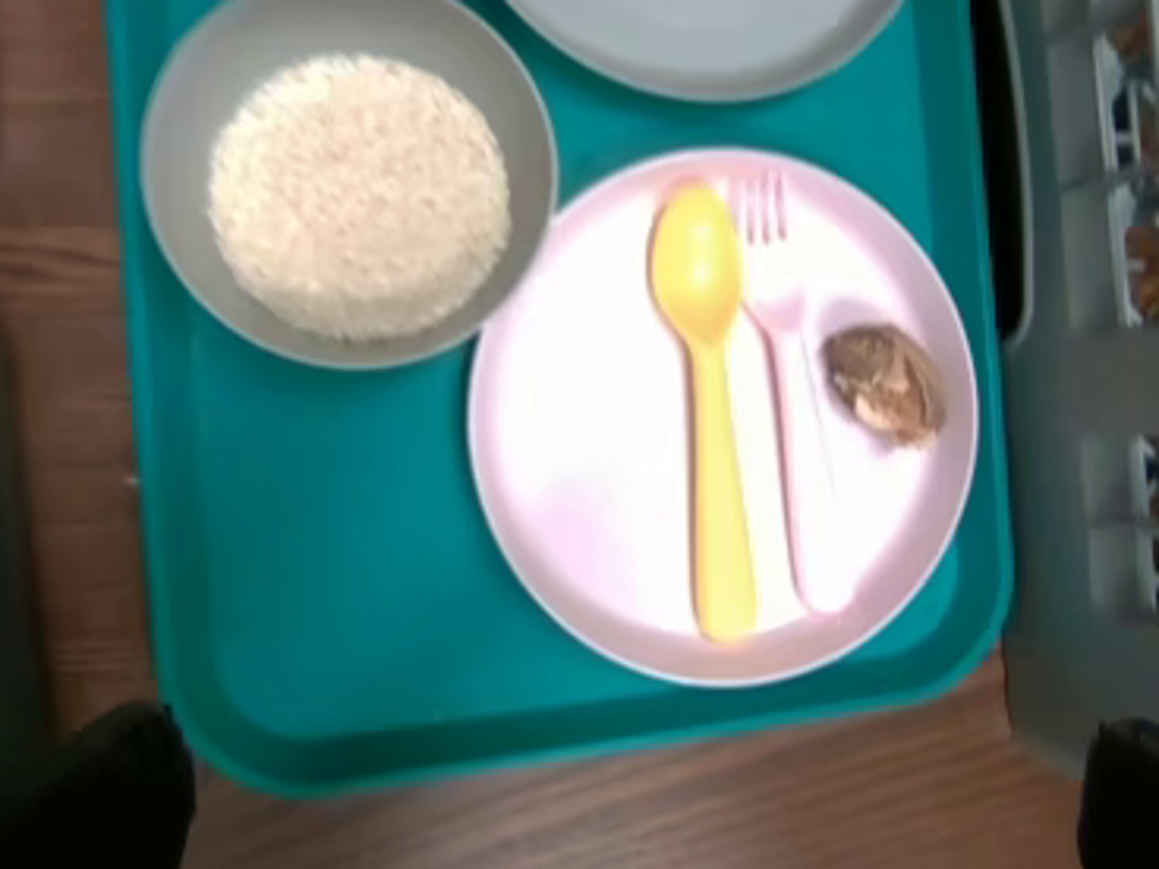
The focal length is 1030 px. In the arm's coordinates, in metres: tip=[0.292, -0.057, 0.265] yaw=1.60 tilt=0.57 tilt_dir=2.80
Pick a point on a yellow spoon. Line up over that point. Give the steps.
Yellow spoon: at (694, 250)
Where the gripper would land: (459, 540)
Offset right in the image ≈ 0.078 m
Offset up in the image ≈ 0.102 m
Image right, in the arm's axes = (cos(yaw), sin(yaw)) = (cos(1.60), sin(1.60)) = (-0.029, 1.000)
Image up, in the arm's axes = (-sin(yaw), cos(yaw)) = (-1.000, -0.029)
Move = offset right * image right + offset up * image up = 0.078 * (-0.029, 1.000) + 0.102 * (-1.000, -0.029) = (-0.104, 0.075) m
Target = tip + move = (0.292, -0.057) + (-0.104, 0.075) = (0.188, 0.018) m
Length of the move = sqrt((-0.104)^2 + 0.075^2) = 0.128 m
Lined up before moving (within 0.02 m)? 0.128 >= 0.02, so no
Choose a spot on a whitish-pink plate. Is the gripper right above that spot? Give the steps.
Whitish-pink plate: at (577, 385)
Where the gripper would land: (459, 540)
Offset right in the image ≈ 0.040 m
Offset up in the image ≈ 0.054 m
Image right, in the arm's axes = (cos(yaw), sin(yaw)) = (cos(1.60), sin(1.60)) = (-0.029, 1.000)
Image up, in the arm's axes = (-sin(yaw), cos(yaw)) = (-1.000, -0.029)
Move = offset right * image right + offset up * image up = 0.040 * (-0.029, 1.000) + 0.054 * (-1.000, -0.029) = (-0.055, 0.038) m
Target = tip + move = (0.292, -0.057) + (-0.055, 0.038) = (0.237, -0.019) m
Length of the move = sqrt((-0.055)^2 + 0.038^2) = 0.067 m
Lined up (within 0.02 m)? 0.067 >= 0.02, so no
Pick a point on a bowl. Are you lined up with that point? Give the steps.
Bowl: at (297, 17)
Where the gripper would land: (459, 540)
Offset right in the image ≈ -0.055 m
Offset up in the image ≈ 0.164 m
Image right, in the arm's axes = (cos(yaw), sin(yaw)) = (cos(1.60), sin(1.60)) = (-0.029, 1.000)
Image up, in the arm's axes = (-sin(yaw), cos(yaw)) = (-1.000, -0.029)
Move = offset right * image right + offset up * image up = -0.055 * (-0.029, 1.000) + 0.164 * (-1.000, -0.029) = (-0.162, -0.060) m
Target = tip + move = (0.292, -0.057) + (-0.162, -0.060) = (0.130, -0.117) m
Length of the move = sqrt((-0.162)^2 + (-0.060)^2) = 0.173 m
Lined up (within 0.02 m)? 0.173 >= 0.02, so no
